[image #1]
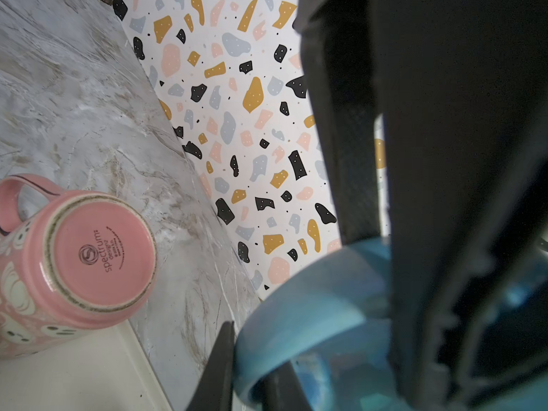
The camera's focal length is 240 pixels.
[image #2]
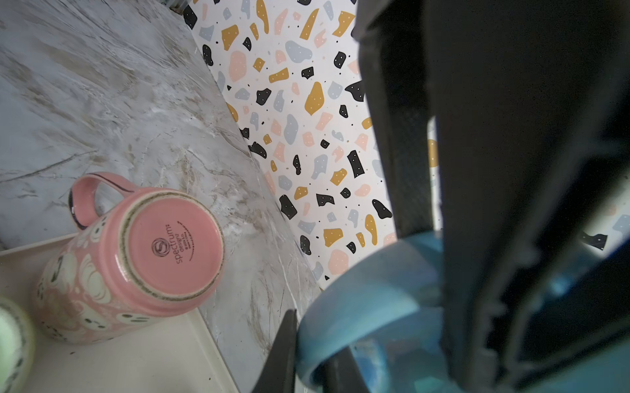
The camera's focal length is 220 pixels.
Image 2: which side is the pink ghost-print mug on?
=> left
